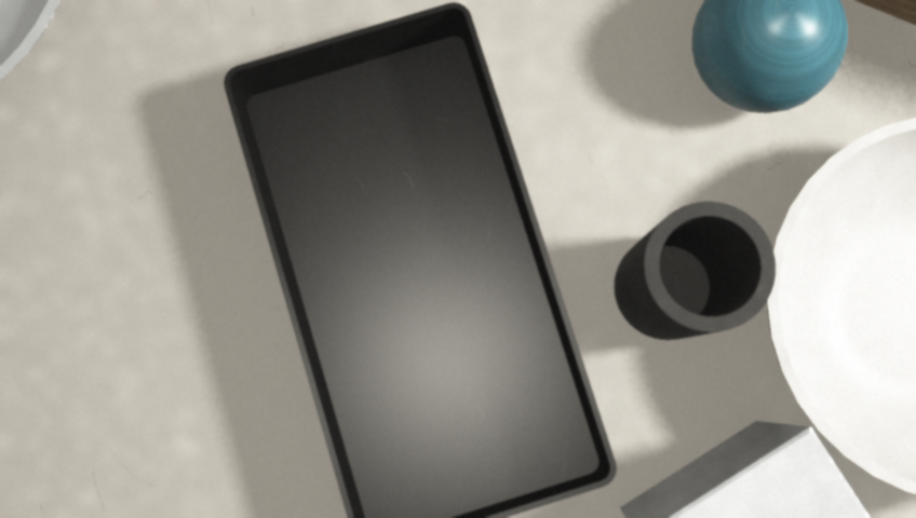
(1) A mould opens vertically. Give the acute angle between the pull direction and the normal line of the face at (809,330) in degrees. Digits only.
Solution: 35
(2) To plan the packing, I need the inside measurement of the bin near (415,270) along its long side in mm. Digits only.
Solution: 143
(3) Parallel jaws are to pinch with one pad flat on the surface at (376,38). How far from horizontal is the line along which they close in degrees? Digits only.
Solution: 0
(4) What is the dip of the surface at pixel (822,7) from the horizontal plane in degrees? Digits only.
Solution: 24
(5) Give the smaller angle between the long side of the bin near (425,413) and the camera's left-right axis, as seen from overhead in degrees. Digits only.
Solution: 73
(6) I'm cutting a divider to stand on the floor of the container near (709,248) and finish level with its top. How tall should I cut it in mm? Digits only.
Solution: 52
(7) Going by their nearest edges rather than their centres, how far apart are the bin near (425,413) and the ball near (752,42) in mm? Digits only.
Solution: 60
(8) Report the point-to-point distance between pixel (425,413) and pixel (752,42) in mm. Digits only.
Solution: 143
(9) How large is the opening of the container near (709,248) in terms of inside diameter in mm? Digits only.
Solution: 26
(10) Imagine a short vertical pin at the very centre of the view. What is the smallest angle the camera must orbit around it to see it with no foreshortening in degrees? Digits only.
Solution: 83
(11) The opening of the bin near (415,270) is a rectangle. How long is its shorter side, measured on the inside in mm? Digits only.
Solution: 72
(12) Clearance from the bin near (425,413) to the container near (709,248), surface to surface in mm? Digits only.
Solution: 18
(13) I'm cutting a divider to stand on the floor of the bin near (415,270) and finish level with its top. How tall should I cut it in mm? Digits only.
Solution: 24
